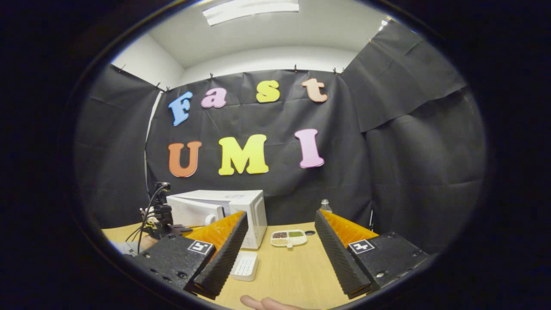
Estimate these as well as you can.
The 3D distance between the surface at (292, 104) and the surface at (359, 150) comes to 62.1 cm.
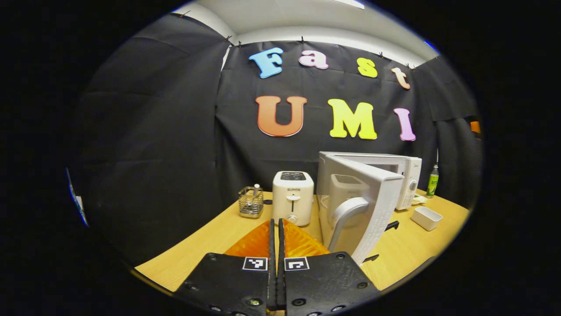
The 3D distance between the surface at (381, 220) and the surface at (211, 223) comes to 44.6 cm.
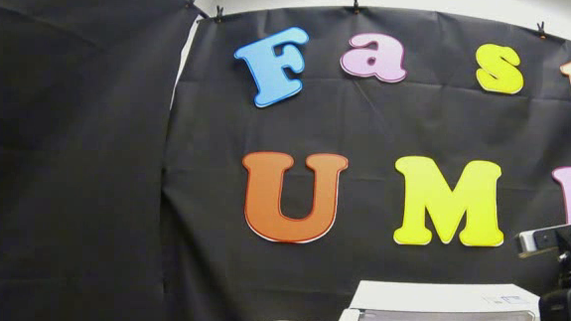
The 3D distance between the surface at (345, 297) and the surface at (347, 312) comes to 42.8 cm.
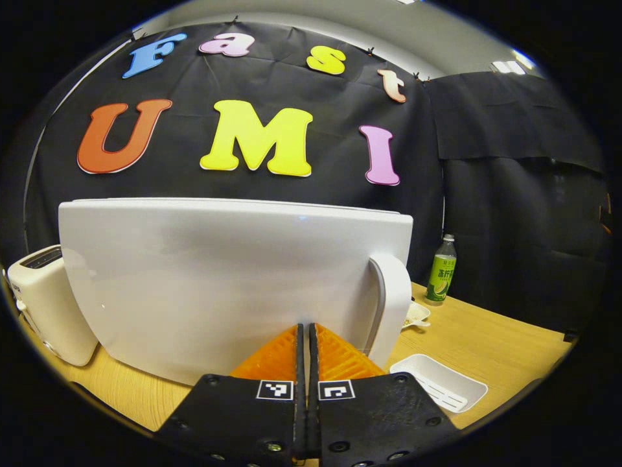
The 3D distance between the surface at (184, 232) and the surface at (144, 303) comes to 7.1 cm.
